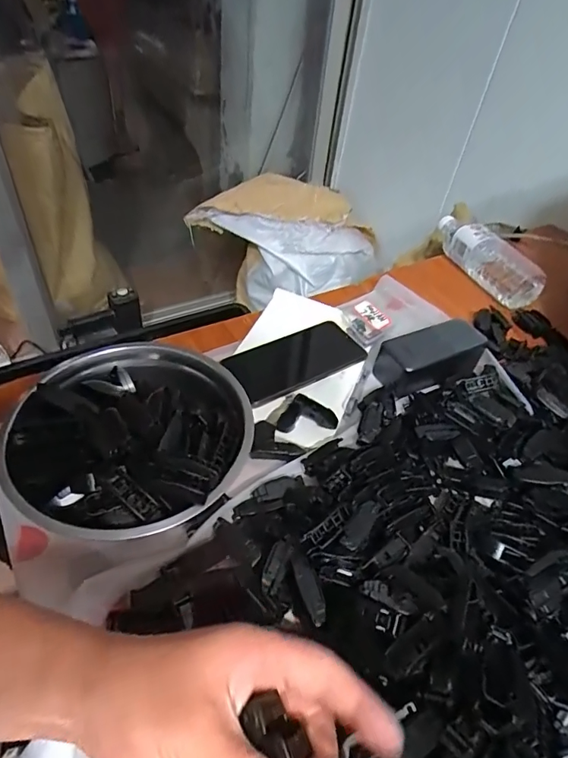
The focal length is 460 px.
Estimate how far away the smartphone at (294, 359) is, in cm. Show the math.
Edge pixels: (240, 384), (351, 337)
Real span across the view ≈ 14.3 cm
Apparent span = √((351 - 240)² + (384 - 337)²) = 121 px
Distance = focal length · real span / apparent span = 460 · 14.3 / 121 = 54.4 cm
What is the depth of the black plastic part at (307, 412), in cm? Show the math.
Edge pixels: (275, 424), (338, 420)
Real span across the view ≈ 6.6 cm
Apparent span = √((338 - 275)² + (424 - 420)²) = 63 px
Distance = focal length · real span / apparent span = 460 · 6.6 / 63 = 48.2 cm
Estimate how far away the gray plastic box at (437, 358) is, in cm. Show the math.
Edge pixels: (374, 375), (486, 339)
Real span across the view ≈ 14.2 cm
Apparent span = √((486 - 374)² + (375 - 339)²) = 118 px
Distance = focal length · real span / apparent span = 460 · 14.2 / 118 = 55.4 cm
